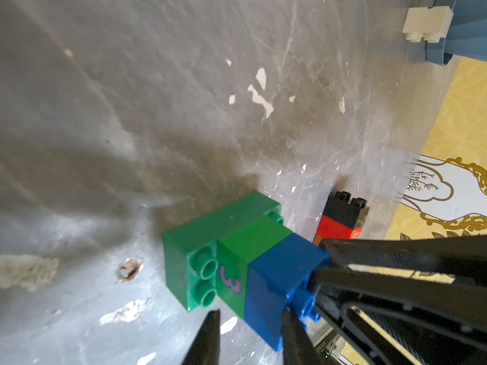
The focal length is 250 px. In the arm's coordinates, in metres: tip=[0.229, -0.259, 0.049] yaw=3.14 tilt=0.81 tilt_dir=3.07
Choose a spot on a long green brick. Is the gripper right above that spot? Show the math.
Long green brick: at (197, 245)
Spot straight below the gripper: (200, 280)
Error right in the image ≈ 0.003 m
Error up in the image ≈ 0.015 m
Image right, in the arm's axes = (cos(yaw), sin(yaw)) = (cos(3.14), sin(3.14)) = (-1.000, 0.002)
Image up, in the arm's axes = (-sin(yaw), cos(yaw)) = (-0.002, -1.000)
Move = error right * image right + error up * image up = 0.003 * (-1.000, 0.002) + 0.015 * (-0.002, -1.000) = (-0.003, -0.015) m
New position = tip + move = (0.229, -0.259) + (-0.003, -0.015) = (0.226, -0.274) m
Length of the move = sqrt((-0.003)^2 + (-0.015)^2) = 0.015 m
Lined up (within 0.02 m)? 0.015 < 0.02, so yes
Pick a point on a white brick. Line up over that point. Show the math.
White brick: at (426, 24)
Spot straight below the gripper: (200, 280)
Error right in the image ≈ 0.264 m
Error up in the image ≈ 0.095 m
Image right, in the arm's axes = (cos(yaw), sin(yaw)) = (cos(3.14), sin(3.14)) = (-1.000, 0.002)
Image up, in the arm's axes = (-sin(yaw), cos(yaw)) = (-0.002, -1.000)
Move = error right * image right + error up * image up = 0.264 * (-1.000, 0.002) + 0.095 * (-0.002, -1.000) = (-0.264, -0.094) m
New position = tip + move = (0.229, -0.259) + (-0.264, -0.094) = (-0.035, -0.353) m
Length of the move = sqrt((-0.264)^2 + (-0.094)^2) = 0.280 m
Already lined up (within 0.02 m)? 0.280 >= 0.02, so no
